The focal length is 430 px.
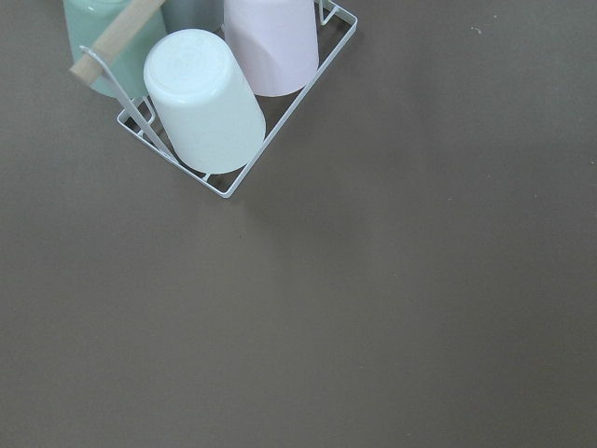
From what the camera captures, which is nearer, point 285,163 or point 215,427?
point 215,427

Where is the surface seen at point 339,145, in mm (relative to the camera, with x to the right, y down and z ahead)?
(39, -80, 427)

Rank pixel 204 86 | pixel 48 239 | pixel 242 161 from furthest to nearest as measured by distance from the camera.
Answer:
1. pixel 48 239
2. pixel 242 161
3. pixel 204 86

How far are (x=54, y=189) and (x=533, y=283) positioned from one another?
18.10 inches

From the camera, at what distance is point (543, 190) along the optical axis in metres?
0.42

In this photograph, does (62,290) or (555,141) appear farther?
(555,141)

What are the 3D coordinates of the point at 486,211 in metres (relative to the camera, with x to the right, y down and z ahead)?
(0.180, -0.014, 0.416)

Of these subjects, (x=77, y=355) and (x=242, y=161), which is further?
(x=77, y=355)

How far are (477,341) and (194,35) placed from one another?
340 mm

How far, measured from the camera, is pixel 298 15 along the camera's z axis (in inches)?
11.56

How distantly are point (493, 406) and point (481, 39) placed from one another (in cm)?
36.0

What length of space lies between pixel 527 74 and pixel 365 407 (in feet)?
1.20

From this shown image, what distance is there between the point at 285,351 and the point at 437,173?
22.3cm

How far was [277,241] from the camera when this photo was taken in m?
0.41

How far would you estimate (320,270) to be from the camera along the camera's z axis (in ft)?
1.32

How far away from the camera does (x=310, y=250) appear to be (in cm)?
40.6

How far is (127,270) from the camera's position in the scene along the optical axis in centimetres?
40.1

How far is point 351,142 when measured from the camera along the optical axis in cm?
42.7

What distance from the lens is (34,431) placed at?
373 mm

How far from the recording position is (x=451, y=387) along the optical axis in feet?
1.26

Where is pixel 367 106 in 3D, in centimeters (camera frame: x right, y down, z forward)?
(6.9, -12.0, 43.5)

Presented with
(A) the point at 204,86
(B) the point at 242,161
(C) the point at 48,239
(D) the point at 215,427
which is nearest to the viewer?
(A) the point at 204,86

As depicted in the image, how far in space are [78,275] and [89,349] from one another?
0.07 meters
